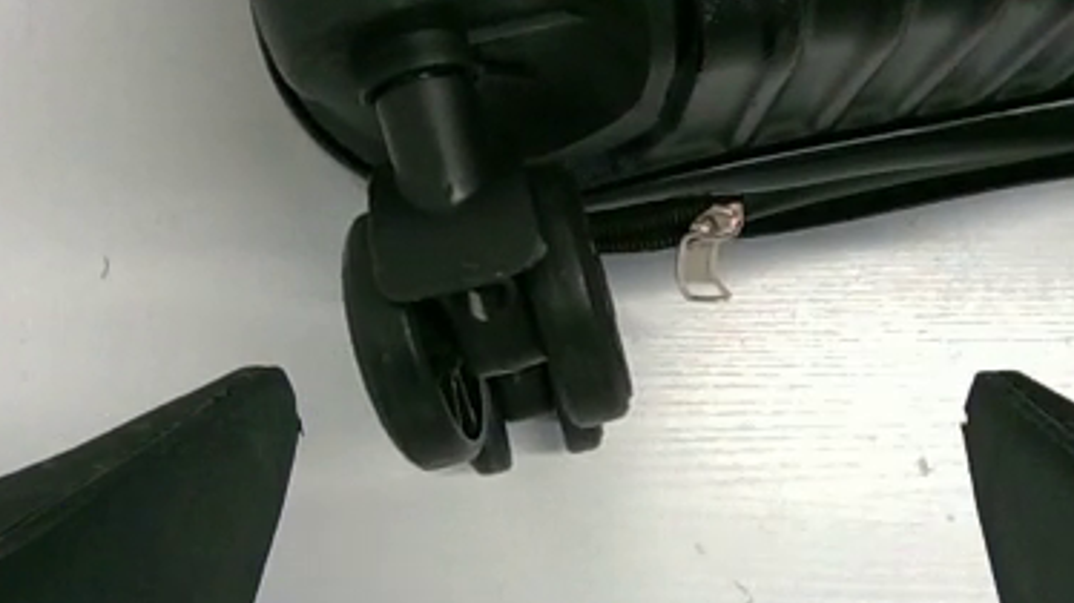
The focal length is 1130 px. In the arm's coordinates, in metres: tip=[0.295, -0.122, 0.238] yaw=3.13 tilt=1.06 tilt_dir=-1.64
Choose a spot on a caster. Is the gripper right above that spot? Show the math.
Caster: at (478, 360)
Spot straight below the gripper: (602, 421)
Error right in the image ≈ -0.025 m
Error up in the image ≈ 0.011 m
Image right, in the arm's axes = (cos(yaw), sin(yaw)) = (cos(3.13), sin(3.13)) = (-1.000, 0.012)
Image up, in the arm's axes = (-sin(yaw), cos(yaw)) = (-0.012, -1.000)
Move = error right × image right + error up × image up = -0.025 × (-1.000, 0.012) + 0.011 × (-0.012, -1.000) = (0.025, -0.011) m
Goal = tip + move = (0.295, -0.122) + (0.025, -0.011) = (0.320, -0.133) m
Distance to move = √(0.025² + (-0.011)²) = 0.027 m
Lined up (within 0.02 m)? 0.027 ≥ 0.02, so no
